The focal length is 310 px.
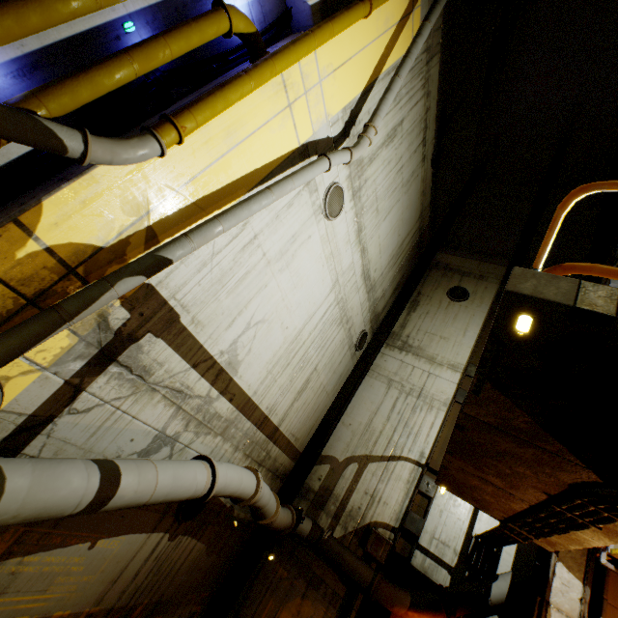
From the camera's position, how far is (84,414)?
3.89 metres

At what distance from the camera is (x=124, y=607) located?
18.2 feet

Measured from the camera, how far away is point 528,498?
13.6 ft

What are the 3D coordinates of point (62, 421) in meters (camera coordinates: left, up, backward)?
(2.95, -1.35, -3.70)

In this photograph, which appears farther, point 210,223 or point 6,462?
point 210,223

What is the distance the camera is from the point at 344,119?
6328mm

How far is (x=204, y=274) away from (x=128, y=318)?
1212 millimetres

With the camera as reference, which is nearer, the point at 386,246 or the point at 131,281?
the point at 131,281

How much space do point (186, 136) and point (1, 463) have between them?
3.52 m

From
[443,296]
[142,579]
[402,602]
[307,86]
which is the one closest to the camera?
[307,86]

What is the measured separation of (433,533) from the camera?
26.8 ft

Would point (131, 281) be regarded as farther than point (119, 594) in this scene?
No

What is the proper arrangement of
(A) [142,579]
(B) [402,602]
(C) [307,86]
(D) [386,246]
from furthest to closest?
(D) [386,246] > (B) [402,602] > (A) [142,579] > (C) [307,86]

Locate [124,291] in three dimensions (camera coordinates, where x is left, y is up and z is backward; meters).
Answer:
(1.99, 0.19, -3.32)

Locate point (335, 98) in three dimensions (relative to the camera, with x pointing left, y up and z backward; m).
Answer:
(-0.51, 4.03, -5.90)

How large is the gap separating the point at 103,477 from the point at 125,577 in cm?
389

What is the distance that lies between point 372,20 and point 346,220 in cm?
384

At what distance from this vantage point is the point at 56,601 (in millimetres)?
4395

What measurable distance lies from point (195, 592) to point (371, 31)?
42.6 ft

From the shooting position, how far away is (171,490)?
381 centimetres

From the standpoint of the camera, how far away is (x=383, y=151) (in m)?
8.14

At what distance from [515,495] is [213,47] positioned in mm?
7492

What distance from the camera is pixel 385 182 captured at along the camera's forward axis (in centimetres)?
883
